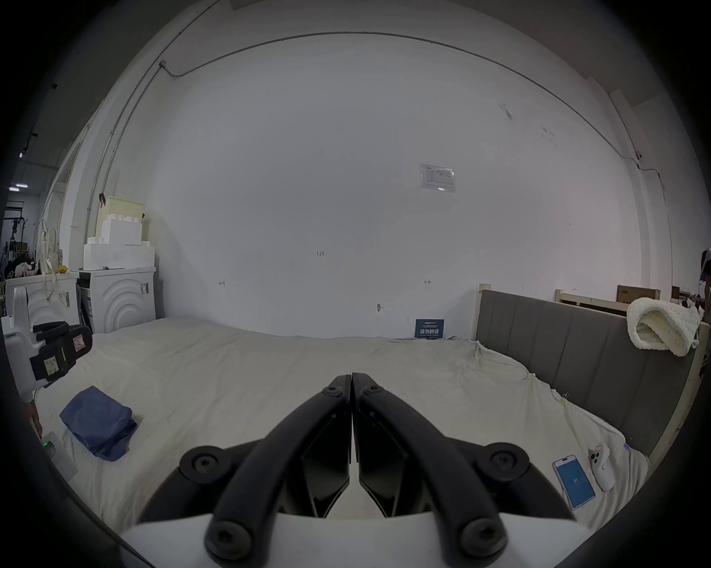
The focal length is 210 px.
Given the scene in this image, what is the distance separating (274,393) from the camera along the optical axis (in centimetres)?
54.3

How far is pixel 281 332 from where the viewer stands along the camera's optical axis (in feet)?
3.865

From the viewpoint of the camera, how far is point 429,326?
1173 millimetres

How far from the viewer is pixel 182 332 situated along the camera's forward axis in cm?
86.9

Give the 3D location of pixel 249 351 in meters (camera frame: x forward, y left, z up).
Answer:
(0.820, 0.468, -0.294)

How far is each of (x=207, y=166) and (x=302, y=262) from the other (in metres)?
1.050

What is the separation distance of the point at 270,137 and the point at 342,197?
0.675 metres

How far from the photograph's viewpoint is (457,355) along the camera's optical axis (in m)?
0.845

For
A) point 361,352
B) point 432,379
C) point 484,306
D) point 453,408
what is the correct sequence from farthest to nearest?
point 484,306, point 361,352, point 432,379, point 453,408

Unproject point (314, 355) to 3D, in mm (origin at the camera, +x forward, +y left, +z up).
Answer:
(858, 179, -304)

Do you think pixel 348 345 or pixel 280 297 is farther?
pixel 280 297

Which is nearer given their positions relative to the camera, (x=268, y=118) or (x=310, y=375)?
(x=310, y=375)

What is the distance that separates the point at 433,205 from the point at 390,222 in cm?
29.1

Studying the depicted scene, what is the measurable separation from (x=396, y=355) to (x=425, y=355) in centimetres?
13.3

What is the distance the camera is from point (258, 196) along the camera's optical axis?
1.123 metres

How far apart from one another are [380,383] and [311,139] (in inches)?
53.56

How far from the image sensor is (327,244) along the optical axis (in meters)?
1.145

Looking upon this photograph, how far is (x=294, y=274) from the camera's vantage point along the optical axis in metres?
1.157

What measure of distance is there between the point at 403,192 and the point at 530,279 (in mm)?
1075

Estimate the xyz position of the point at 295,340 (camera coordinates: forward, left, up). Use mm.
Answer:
(1037, 314, -289)

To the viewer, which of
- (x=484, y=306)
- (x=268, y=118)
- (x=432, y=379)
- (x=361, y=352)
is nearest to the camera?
(x=432, y=379)

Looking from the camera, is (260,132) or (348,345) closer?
(348,345)

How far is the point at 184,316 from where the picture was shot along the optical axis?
1.144 m
